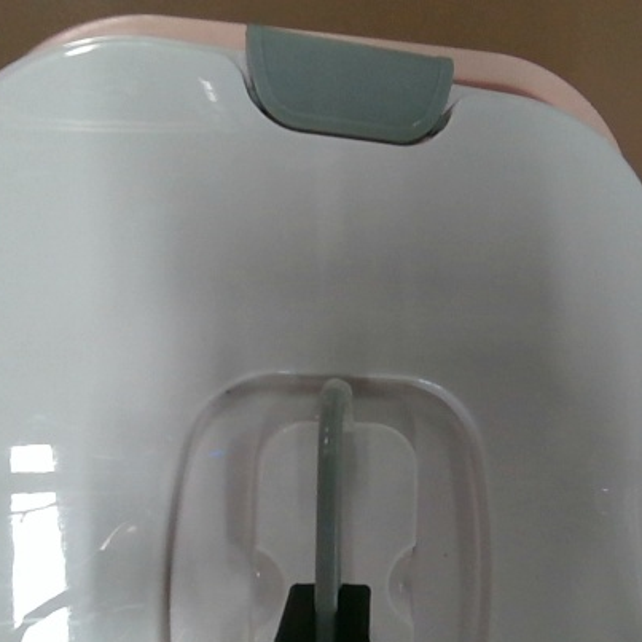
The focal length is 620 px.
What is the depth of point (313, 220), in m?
0.207
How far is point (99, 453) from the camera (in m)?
0.195
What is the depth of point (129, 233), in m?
0.197
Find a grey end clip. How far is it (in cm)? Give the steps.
Position in the image: (324, 86)
Opposite edges: (249, 73), (442, 106)
Size in the image = sqrt((442 - 249)^2 + (106 - 73)^2) = 196 px
True size: about 6.2 cm
Distance from the camera = focal length * true size / size in the image = 620 * 6.2 / 196 = 19.6 cm
